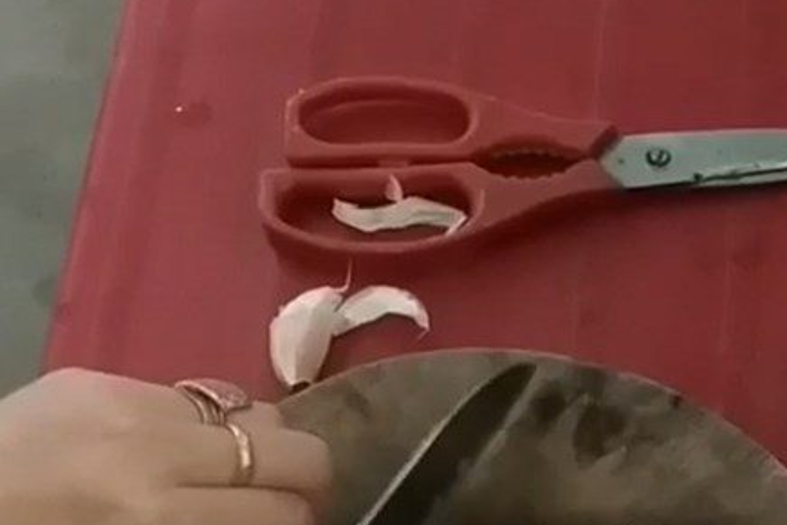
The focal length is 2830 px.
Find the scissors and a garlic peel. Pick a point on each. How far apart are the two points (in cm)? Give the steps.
Scissors: at (504, 163), depth ~ 95.1 cm
Garlic peel: at (399, 215), depth ~ 93.9 cm
Offset in the image plane ~ 4.0 cm
Depth offset = 95.1 - 93.9 = 1.2 cm
Straight-line distance = sqrt(offset in the image plane**2 + depth offset**2) = sqrt(4.0**2 + 1.2**2) = 4.2 cm
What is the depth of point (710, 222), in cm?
93.5
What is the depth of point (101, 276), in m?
0.956
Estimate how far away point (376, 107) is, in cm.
96.6
